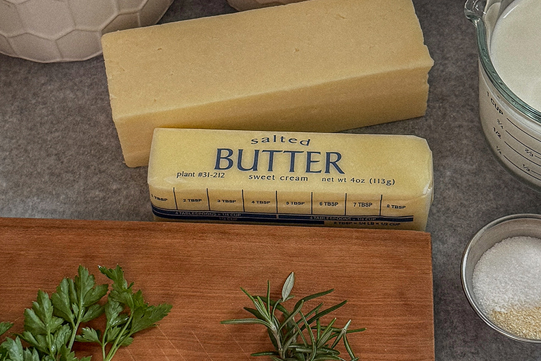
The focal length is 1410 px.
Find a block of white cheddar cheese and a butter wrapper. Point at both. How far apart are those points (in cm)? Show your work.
Block of white cheddar cheese: pixel (270, 69), depth ~ 63.3 cm
Butter wrapper: pixel (290, 177), depth ~ 61.0 cm
Offset in the image plane ~ 4.9 cm
Depth offset = 63.3 - 61.0 = 2.3 cm
Distance = sqrt(offset in the image plane**2 + depth offset**2) = sqrt(4.9**2 + 2.3**2) = 5.4 cm
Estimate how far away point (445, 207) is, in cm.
64.6
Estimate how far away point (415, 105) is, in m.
0.657
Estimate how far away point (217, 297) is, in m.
0.598
